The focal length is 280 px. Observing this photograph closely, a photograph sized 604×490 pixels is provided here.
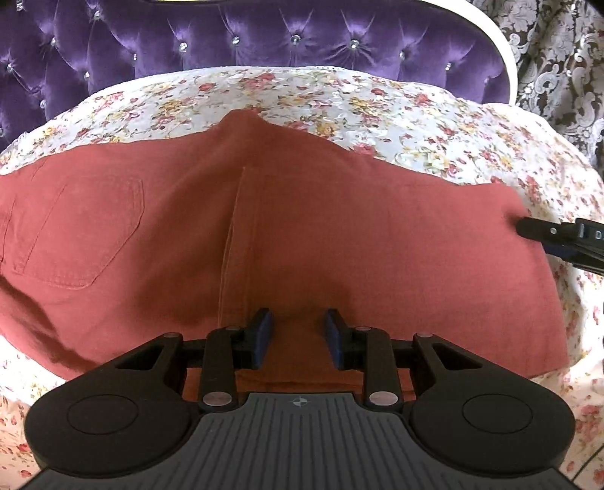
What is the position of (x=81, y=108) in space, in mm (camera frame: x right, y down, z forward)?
(-367, -241, 320)

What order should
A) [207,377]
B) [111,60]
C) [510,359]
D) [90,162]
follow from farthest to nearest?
1. [111,60]
2. [90,162]
3. [510,359]
4. [207,377]

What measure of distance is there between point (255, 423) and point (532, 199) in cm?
38.4

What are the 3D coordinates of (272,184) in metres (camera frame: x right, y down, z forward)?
(-0.018, -0.046, 0.190)

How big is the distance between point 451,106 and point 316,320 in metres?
0.443

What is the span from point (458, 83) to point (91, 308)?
0.635 m

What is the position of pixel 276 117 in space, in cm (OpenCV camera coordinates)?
(-2.6, -15.3, 29.3)

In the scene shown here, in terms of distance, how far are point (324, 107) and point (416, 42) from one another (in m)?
0.264

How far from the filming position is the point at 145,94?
0.333 m

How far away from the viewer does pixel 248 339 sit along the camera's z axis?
102 millimetres

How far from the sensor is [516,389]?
52mm

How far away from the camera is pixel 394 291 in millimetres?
159

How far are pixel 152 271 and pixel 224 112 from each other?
0.225 meters

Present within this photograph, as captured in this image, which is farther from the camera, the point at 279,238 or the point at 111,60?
the point at 111,60

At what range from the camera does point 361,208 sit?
18.8 cm

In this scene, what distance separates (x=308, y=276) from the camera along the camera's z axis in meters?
0.158

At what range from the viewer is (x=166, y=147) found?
22.1cm

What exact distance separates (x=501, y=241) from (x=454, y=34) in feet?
1.416

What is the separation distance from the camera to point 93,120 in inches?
11.88

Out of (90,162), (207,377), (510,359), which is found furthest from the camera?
(90,162)

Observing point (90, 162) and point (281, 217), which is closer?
point (281, 217)

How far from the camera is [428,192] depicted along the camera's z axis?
0.209 meters

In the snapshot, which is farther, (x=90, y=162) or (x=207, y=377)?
(x=90, y=162)
